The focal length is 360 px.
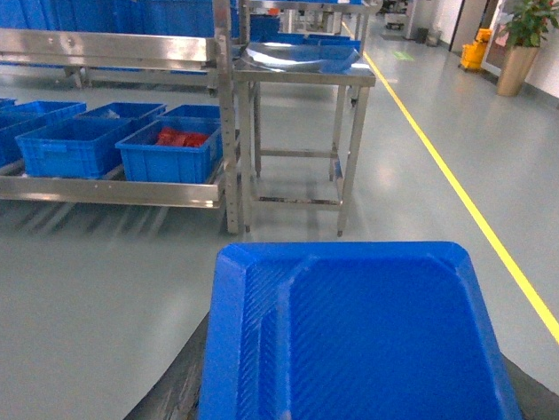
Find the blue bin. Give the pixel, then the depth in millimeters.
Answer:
(66, 145), 1456 millimeters

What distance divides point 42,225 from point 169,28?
1134 millimetres

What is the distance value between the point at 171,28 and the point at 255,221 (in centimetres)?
96.1

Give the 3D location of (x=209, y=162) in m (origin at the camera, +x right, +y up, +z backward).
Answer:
(-0.296, 0.201, -1.551)

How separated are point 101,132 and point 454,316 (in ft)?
6.752

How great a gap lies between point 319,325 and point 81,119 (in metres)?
2.076

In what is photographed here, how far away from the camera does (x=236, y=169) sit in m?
1.570

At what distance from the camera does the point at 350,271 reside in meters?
0.066

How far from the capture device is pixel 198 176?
145.7 cm

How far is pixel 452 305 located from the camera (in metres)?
0.063

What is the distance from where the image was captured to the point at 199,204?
1.500m

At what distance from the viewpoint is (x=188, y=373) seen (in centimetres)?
7.1

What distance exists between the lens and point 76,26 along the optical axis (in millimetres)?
1331

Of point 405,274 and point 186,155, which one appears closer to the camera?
point 405,274

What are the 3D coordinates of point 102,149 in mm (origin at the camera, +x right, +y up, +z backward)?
(-747, 255, -1541)

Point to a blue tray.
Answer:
(351, 335)

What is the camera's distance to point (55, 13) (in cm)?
121.1

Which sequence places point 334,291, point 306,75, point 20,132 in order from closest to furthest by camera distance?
point 334,291
point 306,75
point 20,132
